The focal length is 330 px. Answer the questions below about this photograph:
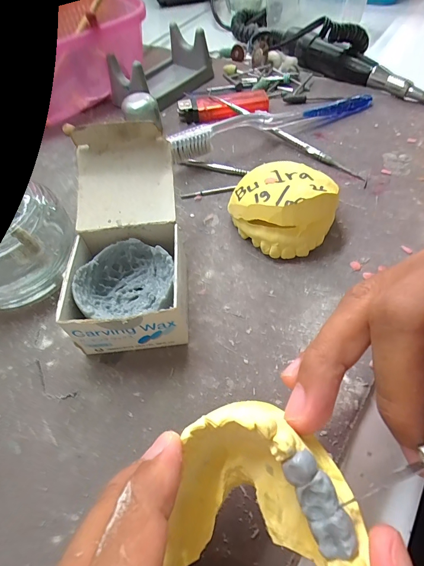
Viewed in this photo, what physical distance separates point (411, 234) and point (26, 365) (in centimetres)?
23.1

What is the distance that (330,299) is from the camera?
0.179 metres

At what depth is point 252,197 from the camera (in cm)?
18.8

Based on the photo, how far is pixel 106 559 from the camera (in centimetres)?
6.8

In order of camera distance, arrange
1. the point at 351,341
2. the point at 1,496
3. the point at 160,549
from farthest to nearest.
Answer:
the point at 1,496, the point at 351,341, the point at 160,549

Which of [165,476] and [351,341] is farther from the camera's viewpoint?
[351,341]

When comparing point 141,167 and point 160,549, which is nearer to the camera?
point 160,549

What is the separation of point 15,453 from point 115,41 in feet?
1.138

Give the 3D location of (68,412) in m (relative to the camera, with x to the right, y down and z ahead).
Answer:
(-0.067, 0.061, 0.155)

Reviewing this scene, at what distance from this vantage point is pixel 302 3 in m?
0.408

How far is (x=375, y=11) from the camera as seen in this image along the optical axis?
1.417ft

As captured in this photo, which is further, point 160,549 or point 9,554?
point 9,554

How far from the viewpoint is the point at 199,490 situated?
0.107 metres

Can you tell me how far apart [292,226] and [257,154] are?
0.347 feet

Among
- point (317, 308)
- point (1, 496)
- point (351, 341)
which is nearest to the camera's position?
point (351, 341)

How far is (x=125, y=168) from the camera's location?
185mm

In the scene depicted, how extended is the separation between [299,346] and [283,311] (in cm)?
2.1

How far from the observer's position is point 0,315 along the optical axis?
190mm

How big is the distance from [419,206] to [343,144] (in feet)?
0.261

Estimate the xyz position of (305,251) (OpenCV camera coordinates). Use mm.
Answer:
(54, -18, 192)

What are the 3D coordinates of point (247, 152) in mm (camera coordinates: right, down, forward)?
(28, -103, 262)

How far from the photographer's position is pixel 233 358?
164 mm

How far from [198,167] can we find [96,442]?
0.196 meters
